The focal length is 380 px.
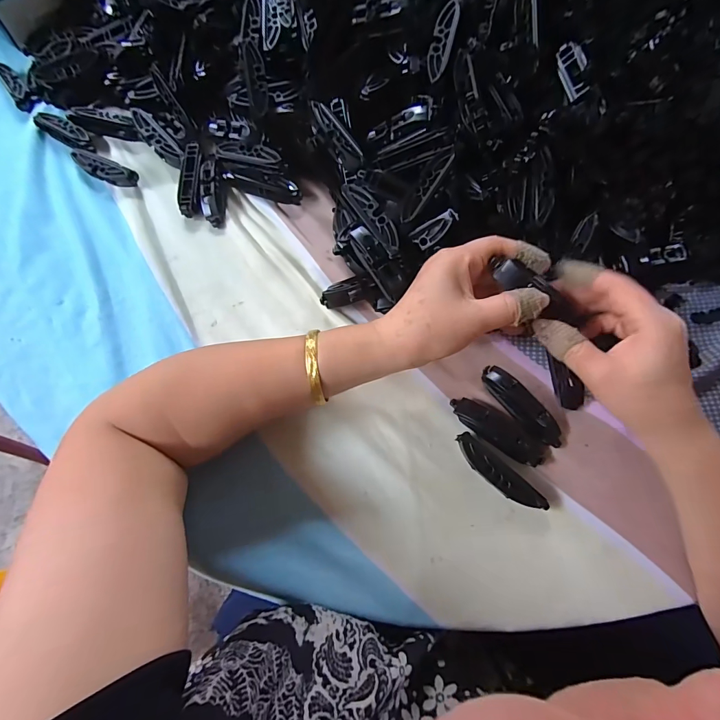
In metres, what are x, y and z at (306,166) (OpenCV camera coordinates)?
(-0.056, -0.203, 0.401)

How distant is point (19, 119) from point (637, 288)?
635mm

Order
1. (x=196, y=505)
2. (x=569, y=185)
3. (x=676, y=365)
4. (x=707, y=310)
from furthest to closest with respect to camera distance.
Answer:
1. (x=707, y=310)
2. (x=569, y=185)
3. (x=196, y=505)
4. (x=676, y=365)

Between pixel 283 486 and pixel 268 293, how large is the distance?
6.81 inches

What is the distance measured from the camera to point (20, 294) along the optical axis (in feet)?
1.183

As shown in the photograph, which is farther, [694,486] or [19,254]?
[19,254]

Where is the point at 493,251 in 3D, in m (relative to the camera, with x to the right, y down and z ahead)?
(0.089, -0.073, 0.256)

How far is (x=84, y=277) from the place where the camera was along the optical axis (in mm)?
360

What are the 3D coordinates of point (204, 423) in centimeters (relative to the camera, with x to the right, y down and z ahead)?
(-10.2, 4.2, 25.1)

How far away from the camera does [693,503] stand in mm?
252

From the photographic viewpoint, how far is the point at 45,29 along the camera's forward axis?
1.452ft

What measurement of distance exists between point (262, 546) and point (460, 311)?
228 mm

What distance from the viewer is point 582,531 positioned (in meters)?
0.295

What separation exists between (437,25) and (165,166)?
0.969ft

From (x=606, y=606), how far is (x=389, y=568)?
0.527 feet

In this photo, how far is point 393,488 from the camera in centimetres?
29.8

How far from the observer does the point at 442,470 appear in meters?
0.305

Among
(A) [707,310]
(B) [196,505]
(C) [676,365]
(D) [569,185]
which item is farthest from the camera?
(A) [707,310]

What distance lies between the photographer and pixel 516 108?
1.007 ft

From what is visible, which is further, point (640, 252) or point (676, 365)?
point (640, 252)

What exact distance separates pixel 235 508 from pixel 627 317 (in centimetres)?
30.7

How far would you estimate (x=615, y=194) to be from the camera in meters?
0.322

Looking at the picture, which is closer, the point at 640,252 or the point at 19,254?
the point at 640,252
